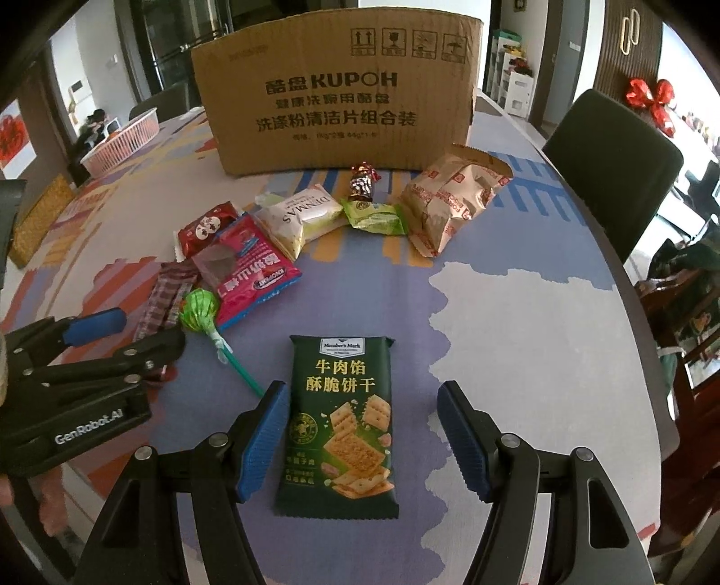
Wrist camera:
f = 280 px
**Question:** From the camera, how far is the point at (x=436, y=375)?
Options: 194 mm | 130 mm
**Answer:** 130 mm

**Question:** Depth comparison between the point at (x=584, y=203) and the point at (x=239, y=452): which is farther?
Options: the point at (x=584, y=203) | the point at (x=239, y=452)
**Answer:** the point at (x=584, y=203)

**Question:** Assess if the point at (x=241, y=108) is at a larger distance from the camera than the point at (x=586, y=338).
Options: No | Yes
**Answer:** Yes

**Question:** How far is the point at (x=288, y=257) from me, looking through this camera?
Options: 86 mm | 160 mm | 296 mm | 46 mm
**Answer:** 160 mm

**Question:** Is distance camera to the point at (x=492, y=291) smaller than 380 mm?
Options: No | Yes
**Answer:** Yes

